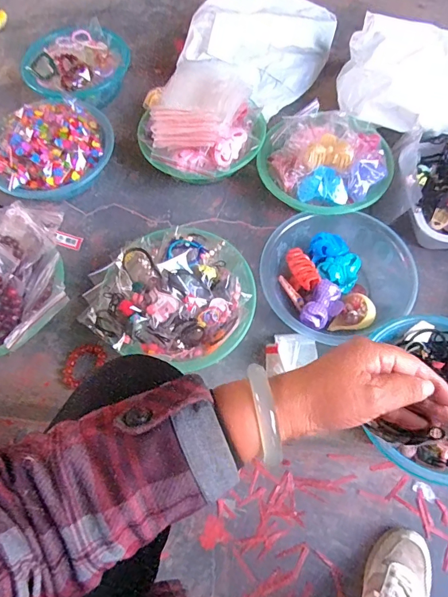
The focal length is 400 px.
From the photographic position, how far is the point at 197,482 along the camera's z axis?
28.0 cm

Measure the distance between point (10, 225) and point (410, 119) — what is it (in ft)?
2.379

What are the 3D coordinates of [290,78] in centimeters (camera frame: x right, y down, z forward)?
(15.0, -49.2, 90.1)

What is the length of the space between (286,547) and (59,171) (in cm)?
77.5

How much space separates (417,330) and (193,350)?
1.093 ft

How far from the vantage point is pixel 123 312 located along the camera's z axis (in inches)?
23.36

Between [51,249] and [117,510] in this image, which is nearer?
[117,510]

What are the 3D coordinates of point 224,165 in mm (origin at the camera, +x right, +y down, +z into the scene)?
(1, -240, 723)

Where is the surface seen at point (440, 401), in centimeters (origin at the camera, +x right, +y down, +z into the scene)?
(16.5, 7.8, 30.6)

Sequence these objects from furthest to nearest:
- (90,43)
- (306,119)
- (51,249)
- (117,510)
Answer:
(90,43) > (306,119) > (51,249) > (117,510)

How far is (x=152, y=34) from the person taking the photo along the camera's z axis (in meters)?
0.990

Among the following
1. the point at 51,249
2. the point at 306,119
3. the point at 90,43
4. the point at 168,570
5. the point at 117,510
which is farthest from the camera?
the point at 90,43

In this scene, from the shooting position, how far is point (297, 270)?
66.7cm

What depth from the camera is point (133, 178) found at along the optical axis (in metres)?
0.830

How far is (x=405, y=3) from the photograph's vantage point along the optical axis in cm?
108.7

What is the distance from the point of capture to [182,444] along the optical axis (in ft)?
0.909

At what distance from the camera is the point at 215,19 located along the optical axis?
2.566ft

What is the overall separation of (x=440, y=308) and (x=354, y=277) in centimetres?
15.9

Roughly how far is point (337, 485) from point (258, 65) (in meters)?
0.882

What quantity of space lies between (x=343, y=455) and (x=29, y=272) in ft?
2.106

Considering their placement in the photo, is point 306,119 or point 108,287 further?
point 306,119

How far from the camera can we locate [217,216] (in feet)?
2.520

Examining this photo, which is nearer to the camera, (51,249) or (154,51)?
(51,249)
